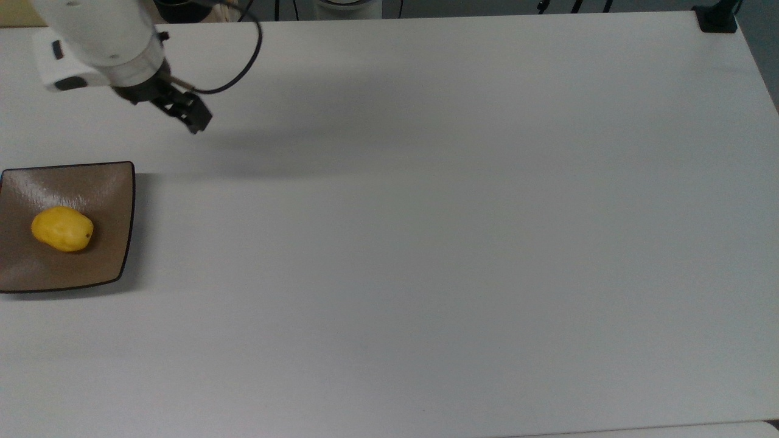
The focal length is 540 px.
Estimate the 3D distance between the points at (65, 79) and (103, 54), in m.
0.069
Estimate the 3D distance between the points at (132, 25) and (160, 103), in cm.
16.8
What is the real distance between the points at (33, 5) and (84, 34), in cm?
4.3
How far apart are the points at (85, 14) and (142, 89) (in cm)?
15.9
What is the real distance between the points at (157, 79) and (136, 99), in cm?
3.7
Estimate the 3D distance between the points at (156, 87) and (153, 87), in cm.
0.5
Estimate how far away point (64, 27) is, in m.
0.484
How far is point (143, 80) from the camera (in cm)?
60.1
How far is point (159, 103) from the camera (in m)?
0.690
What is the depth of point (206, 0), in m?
0.541
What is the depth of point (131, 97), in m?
0.636
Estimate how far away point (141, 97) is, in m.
0.642
